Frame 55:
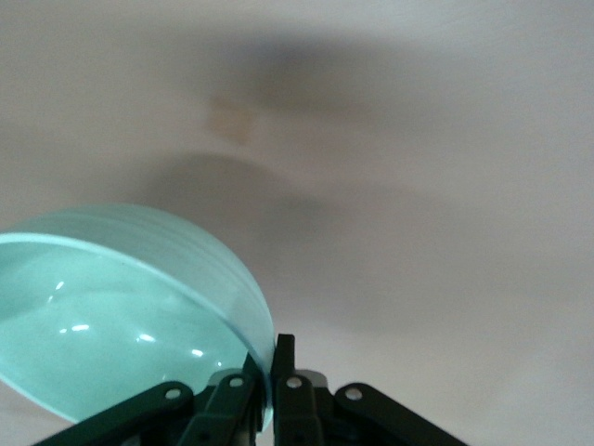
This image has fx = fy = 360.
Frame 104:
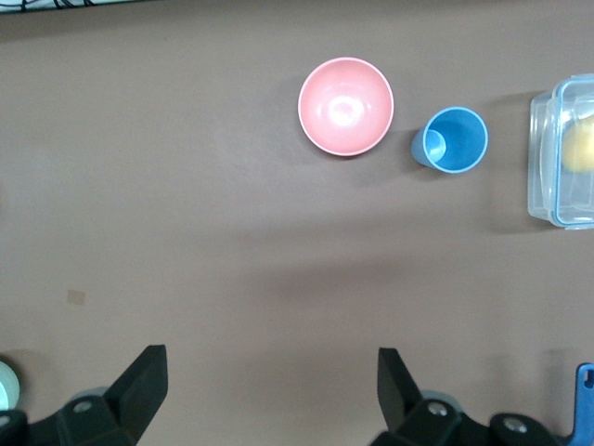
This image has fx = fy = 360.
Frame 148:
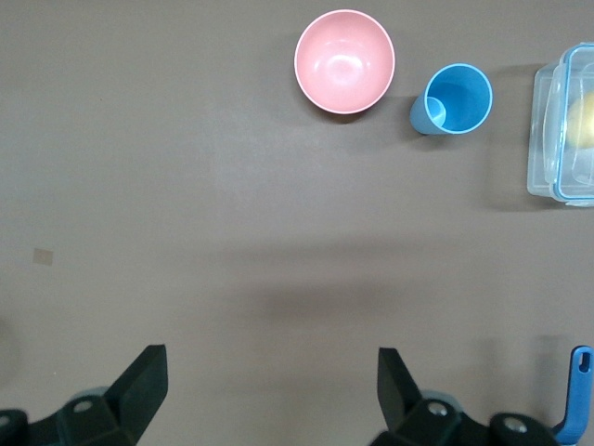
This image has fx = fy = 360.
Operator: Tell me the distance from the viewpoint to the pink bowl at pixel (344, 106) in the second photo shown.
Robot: 54.8 cm
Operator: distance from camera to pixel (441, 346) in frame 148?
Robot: 57.6 cm
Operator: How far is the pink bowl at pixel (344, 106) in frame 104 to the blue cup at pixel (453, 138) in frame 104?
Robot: 16.9 cm
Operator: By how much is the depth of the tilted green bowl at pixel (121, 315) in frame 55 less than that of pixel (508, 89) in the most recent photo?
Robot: 34.9 cm
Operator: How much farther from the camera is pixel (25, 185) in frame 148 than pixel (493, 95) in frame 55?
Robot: 34.9 cm
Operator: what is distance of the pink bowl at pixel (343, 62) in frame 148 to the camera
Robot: 51.9 cm
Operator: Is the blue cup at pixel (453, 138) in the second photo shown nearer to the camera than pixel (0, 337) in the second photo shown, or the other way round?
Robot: The blue cup at pixel (453, 138) in the second photo shown
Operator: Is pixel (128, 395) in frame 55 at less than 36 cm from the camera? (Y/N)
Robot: Y
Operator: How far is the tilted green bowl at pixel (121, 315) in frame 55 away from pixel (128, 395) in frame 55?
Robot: 4.1 cm
